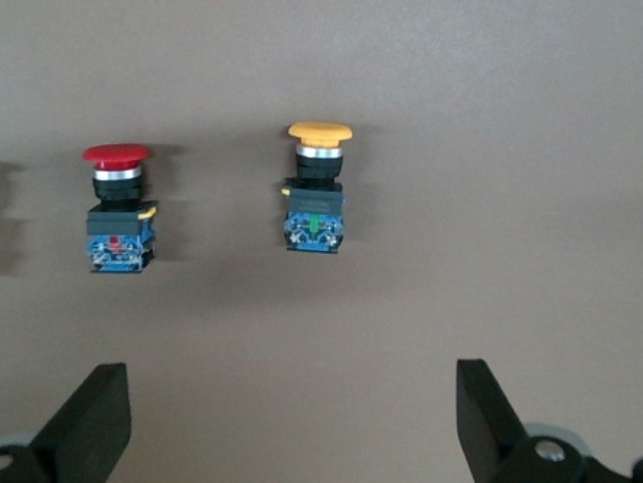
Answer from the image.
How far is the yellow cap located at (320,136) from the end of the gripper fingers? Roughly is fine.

Around 7 inches

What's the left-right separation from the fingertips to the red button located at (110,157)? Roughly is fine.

5 inches to the left

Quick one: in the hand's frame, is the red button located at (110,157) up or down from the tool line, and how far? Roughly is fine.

2 inches up

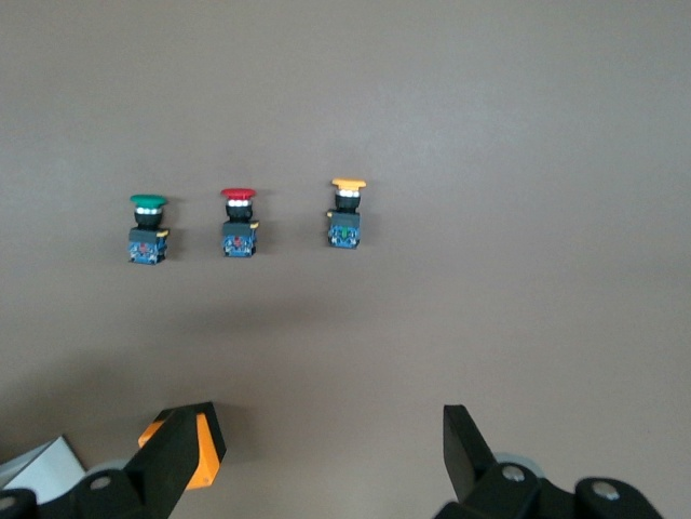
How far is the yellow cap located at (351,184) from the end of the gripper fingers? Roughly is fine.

Around 13 inches

